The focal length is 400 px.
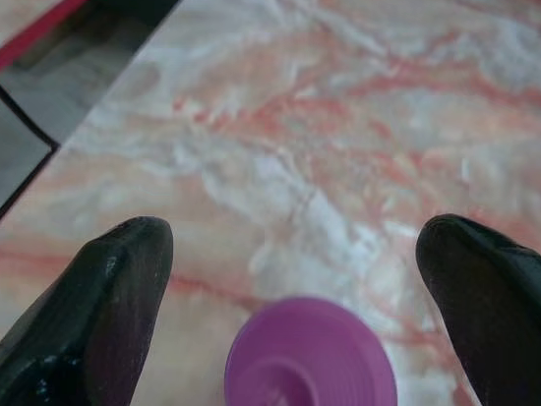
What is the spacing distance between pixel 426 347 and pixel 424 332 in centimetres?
1.0

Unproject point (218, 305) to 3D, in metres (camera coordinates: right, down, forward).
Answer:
(-0.033, 0.066, 0.256)

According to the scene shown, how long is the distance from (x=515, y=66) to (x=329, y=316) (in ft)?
1.651

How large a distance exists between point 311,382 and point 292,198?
138mm

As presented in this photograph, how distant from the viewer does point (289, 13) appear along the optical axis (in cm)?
48.7

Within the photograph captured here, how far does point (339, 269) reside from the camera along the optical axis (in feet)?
0.946

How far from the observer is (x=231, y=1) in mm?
477

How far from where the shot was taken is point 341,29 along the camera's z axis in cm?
48.7

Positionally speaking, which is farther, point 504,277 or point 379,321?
point 379,321

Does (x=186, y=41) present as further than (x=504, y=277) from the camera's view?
Yes

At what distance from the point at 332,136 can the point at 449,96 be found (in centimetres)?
17.1

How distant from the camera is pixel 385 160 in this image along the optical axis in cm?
36.3

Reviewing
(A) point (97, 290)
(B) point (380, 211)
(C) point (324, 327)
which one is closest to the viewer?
(A) point (97, 290)

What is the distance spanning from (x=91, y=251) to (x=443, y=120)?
0.414m

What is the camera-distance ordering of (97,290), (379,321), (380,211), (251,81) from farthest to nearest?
(251,81) → (380,211) → (379,321) → (97,290)

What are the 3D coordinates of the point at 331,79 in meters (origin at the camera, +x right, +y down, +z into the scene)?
(0.065, -0.130, 0.422)

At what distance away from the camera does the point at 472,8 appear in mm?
605

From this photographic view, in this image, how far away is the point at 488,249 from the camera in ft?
0.251

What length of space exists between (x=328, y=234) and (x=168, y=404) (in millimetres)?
158

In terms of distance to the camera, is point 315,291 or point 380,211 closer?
point 315,291

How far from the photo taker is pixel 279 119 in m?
0.369

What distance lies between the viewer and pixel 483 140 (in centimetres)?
41.1

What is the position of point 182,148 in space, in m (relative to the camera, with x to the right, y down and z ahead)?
(-0.071, -0.044, 0.325)
